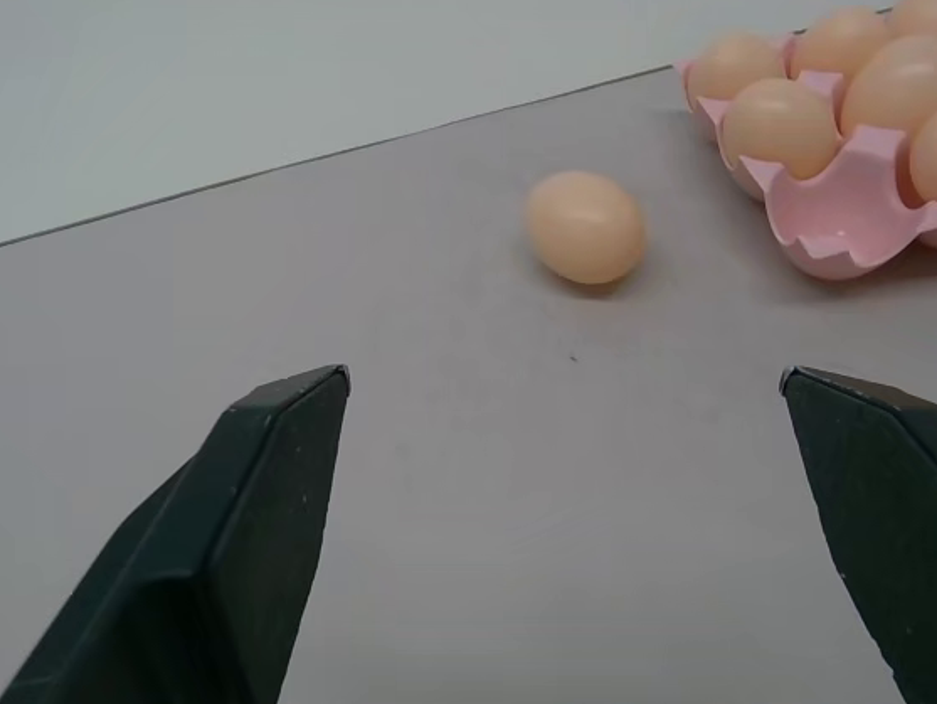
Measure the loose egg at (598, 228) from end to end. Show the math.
Real size ≈ 4.2 cm
Opposite edges: (527, 228), (645, 228)
Size in pixels = 645 - 527 = 118 px
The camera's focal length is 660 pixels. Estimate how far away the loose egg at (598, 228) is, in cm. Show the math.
Distance = focal length · real size / size in pixels = 660 · 4.2 / 118 = 23.5 cm
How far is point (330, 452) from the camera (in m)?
0.096
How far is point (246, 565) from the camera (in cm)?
6.4
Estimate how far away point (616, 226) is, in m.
0.230
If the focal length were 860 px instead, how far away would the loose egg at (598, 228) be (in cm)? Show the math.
Distance = focal length · real size / size in pixels = 860 · 4.2 / 118 = 30.6 cm
